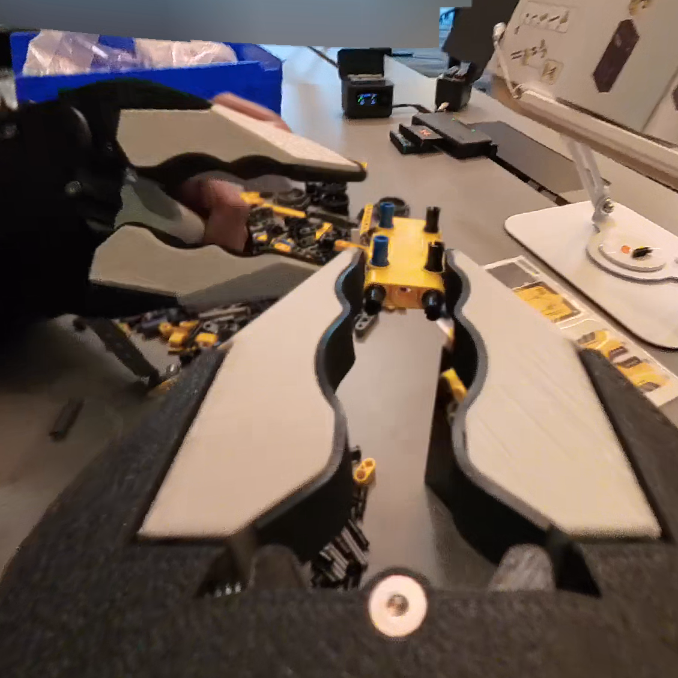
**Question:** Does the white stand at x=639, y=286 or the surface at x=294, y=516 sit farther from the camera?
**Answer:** white stand at x=639, y=286

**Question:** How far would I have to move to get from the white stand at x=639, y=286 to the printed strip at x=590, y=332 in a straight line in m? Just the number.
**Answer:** 0.089

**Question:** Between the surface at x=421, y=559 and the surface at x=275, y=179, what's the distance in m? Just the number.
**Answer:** 0.195

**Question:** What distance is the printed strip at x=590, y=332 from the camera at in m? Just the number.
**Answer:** 0.360

